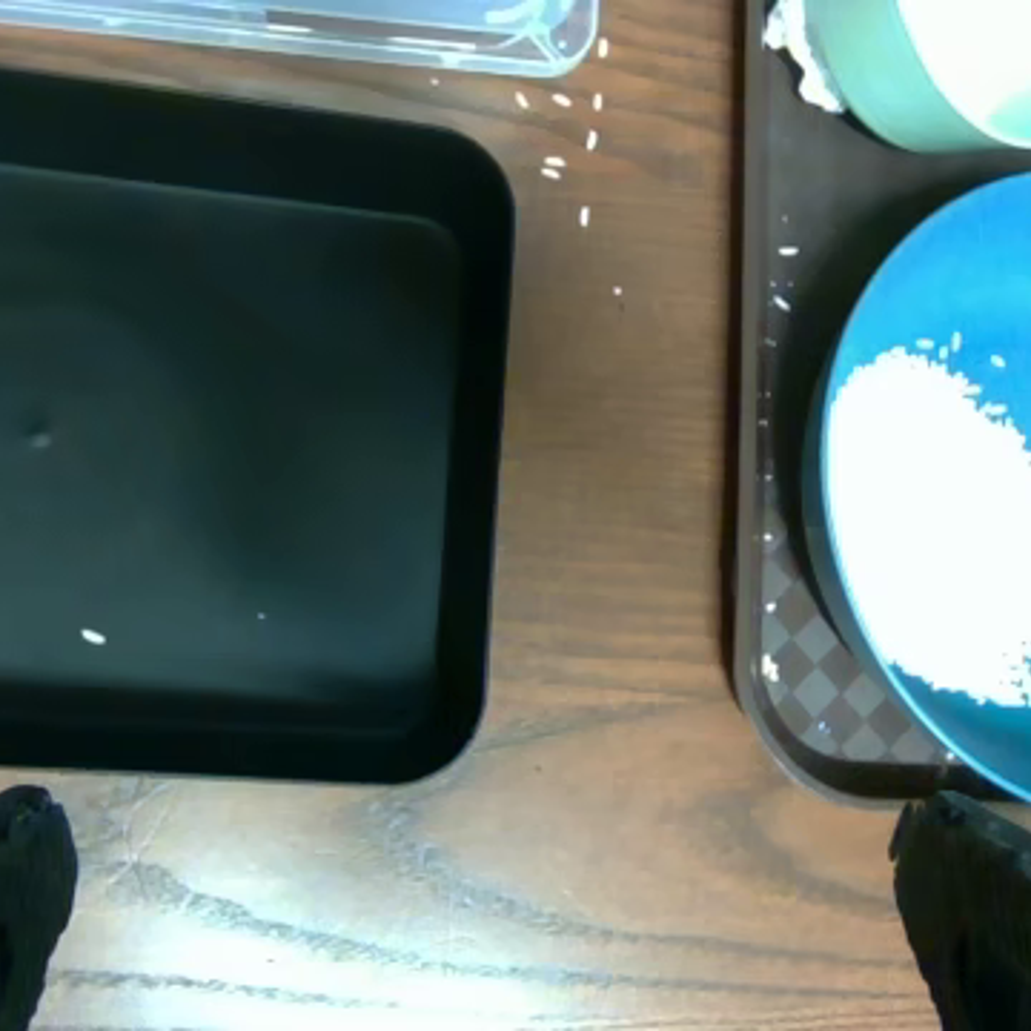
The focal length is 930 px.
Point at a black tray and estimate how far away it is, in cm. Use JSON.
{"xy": [32, 339], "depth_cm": 27.6}
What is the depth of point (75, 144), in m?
0.273
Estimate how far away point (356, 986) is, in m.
0.271
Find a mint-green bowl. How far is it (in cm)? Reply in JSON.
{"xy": [1000, 90], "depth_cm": 33.1}
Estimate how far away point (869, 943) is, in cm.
29.8
